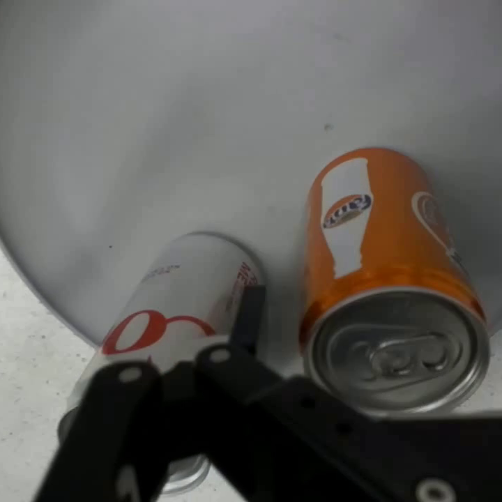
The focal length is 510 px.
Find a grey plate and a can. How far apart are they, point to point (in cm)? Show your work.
Grey plate: at (160, 113), depth ≈ 22.3 cm
Can: at (395, 339), depth ≈ 15.2 cm
Offset across the image ≈ 12.5 cm
Depth offset = 22.3 − 15.2 = 7.1 cm
Distance = √(offset across the image² + depth offset²) = √(12.5² + 7.1²) = 14.4 cm
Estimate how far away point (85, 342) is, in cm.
27.6
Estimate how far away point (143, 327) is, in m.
0.189
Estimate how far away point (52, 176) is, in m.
0.241
